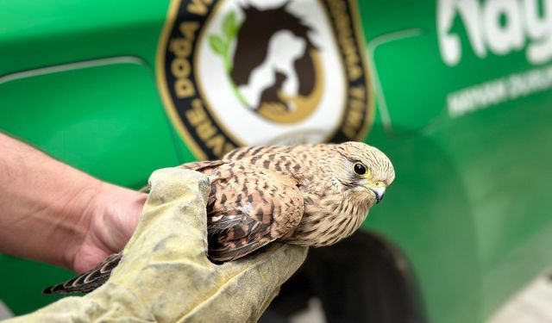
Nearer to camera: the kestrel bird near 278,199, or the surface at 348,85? The kestrel bird near 278,199
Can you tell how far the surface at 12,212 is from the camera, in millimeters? 689 mm
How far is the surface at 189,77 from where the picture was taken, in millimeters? 726 mm
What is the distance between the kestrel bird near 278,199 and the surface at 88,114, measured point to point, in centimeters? 19.2 cm
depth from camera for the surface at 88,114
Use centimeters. 68.6 cm
